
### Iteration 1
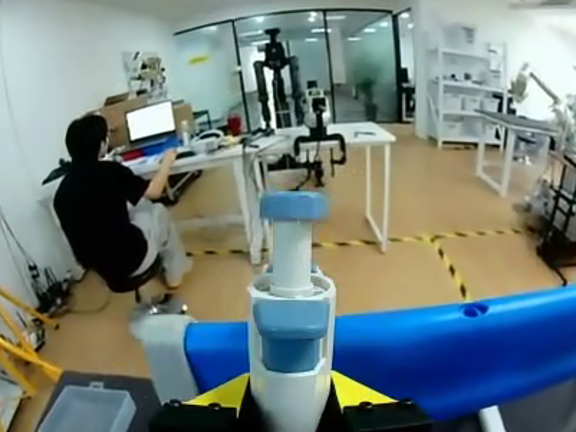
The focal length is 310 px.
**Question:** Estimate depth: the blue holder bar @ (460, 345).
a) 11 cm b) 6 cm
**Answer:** a

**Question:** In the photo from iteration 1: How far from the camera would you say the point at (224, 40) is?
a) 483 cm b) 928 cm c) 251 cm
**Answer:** a

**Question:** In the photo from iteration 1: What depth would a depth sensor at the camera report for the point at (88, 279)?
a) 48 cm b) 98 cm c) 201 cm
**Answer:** c


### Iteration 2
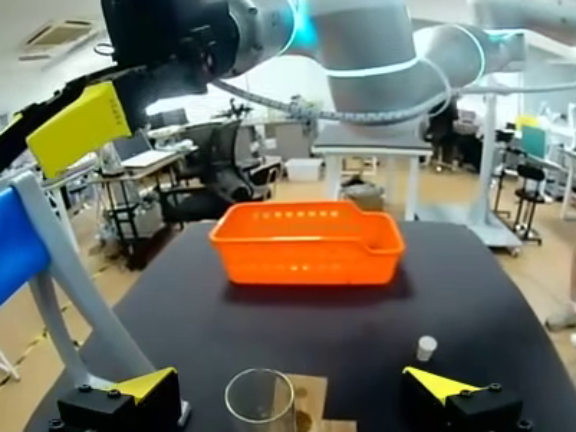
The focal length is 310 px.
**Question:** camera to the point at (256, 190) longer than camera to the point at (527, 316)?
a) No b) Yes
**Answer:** b

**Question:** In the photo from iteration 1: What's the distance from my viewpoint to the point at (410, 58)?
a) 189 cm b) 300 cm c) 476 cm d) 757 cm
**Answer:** c

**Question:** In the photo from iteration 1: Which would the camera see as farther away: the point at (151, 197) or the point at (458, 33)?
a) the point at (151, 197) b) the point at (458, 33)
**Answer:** b

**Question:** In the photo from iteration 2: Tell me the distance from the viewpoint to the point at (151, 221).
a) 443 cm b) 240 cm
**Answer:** b

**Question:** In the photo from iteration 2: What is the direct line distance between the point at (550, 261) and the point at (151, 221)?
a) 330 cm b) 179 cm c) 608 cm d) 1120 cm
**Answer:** a

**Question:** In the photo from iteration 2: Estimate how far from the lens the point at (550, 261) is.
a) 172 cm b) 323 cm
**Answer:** a

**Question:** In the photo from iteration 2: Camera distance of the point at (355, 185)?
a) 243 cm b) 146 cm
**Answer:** a

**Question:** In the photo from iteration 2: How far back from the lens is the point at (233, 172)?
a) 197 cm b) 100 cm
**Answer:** a

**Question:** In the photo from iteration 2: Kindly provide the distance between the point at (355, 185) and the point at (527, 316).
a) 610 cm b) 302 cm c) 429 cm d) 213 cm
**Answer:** d

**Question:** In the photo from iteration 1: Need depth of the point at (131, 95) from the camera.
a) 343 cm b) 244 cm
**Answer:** a

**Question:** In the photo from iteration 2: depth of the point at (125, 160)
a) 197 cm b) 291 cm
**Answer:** a

